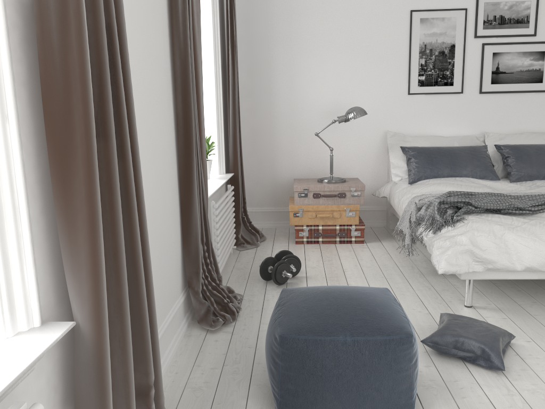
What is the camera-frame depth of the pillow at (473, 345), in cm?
236.6
